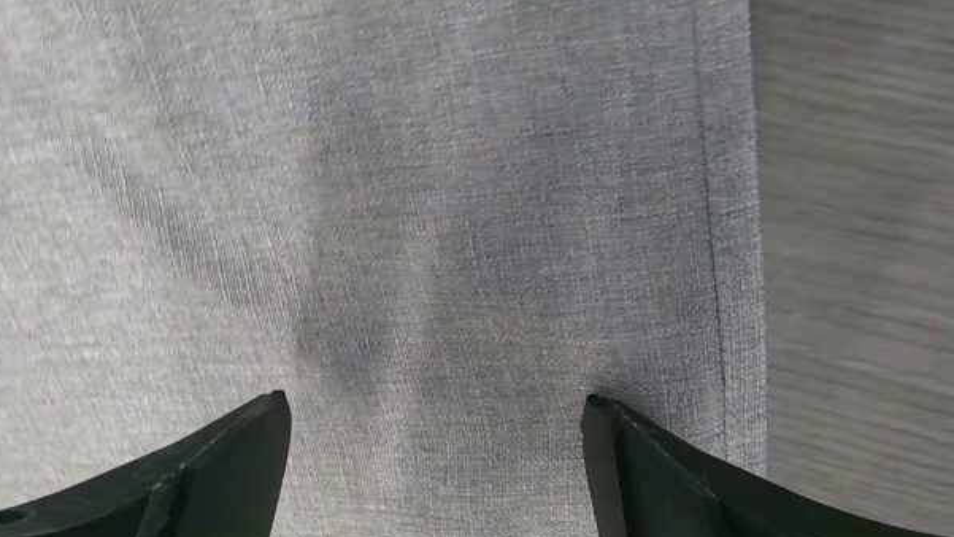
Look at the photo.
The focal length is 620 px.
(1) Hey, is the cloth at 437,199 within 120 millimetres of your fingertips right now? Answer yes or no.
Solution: Yes.
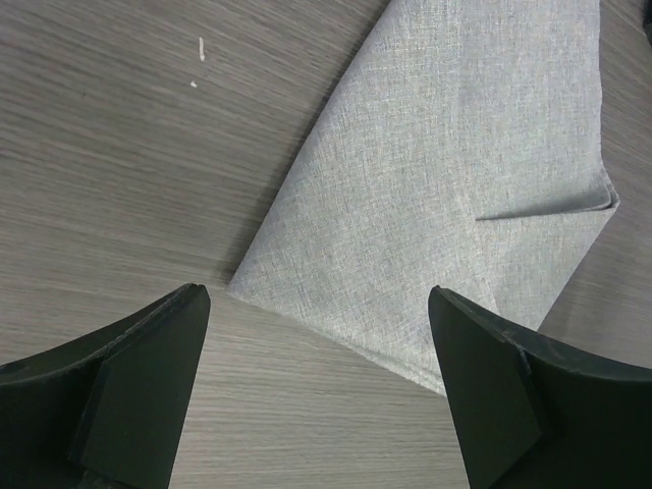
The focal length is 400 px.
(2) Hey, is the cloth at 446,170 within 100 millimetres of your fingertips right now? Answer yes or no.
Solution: No.
